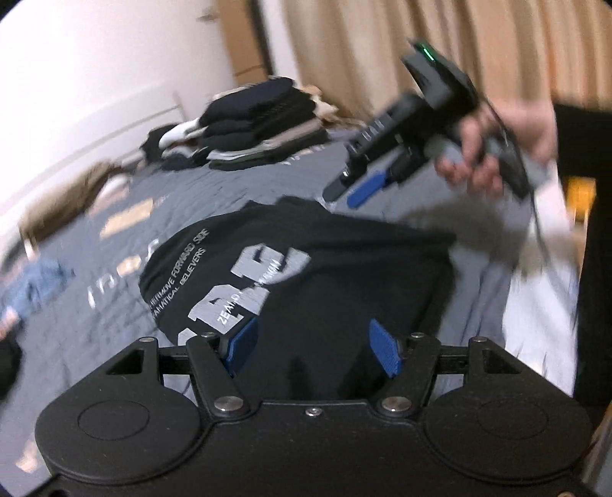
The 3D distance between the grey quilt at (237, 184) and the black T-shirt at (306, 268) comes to 497 millimeters.
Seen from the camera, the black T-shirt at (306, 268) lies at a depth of 254 millimeters.
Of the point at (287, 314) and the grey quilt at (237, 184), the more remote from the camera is the grey quilt at (237, 184).
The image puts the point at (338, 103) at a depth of 1575 millimeters.
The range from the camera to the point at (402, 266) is 248 millimeters.
